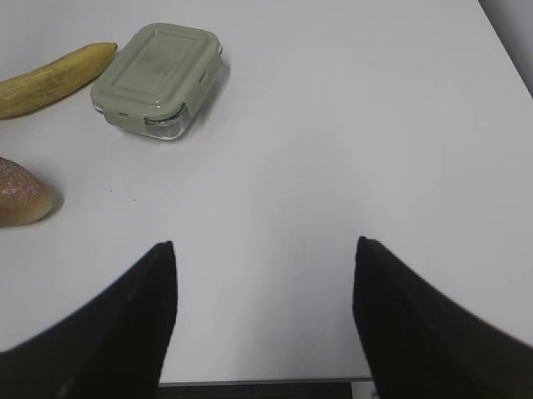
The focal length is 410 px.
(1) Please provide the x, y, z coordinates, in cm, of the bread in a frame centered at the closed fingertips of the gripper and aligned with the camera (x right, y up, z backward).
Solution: (-21.5, 1.4, -24.5)
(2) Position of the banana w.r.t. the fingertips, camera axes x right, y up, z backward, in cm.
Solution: (-25.7, 13.2, -33.8)
